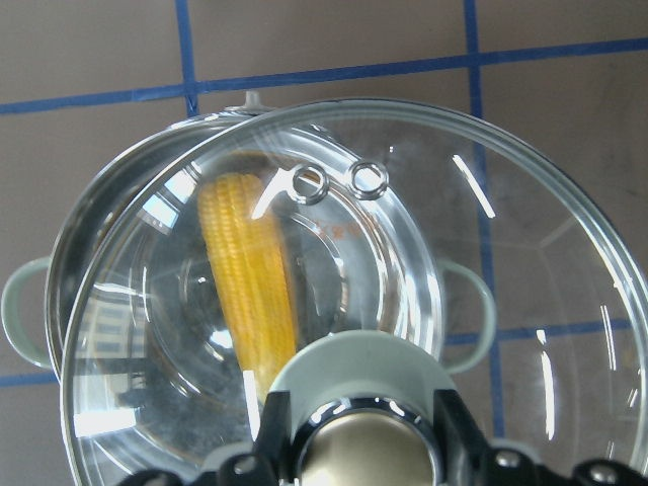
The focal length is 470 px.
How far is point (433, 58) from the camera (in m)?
0.405
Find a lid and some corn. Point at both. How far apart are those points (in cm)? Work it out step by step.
Lid: pixel (406, 220), depth ≈ 26.3 cm
Corn: pixel (246, 250), depth ≈ 26.5 cm
Offset in the image plane ≈ 9.2 cm
Depth offset = 26.5 - 26.3 = 0.2 cm
Total distance = √(offset in the image plane² + depth offset²) = √(9.2² + 0.2²) = 9.2 cm
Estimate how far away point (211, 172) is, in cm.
22.7
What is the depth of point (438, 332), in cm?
28.9
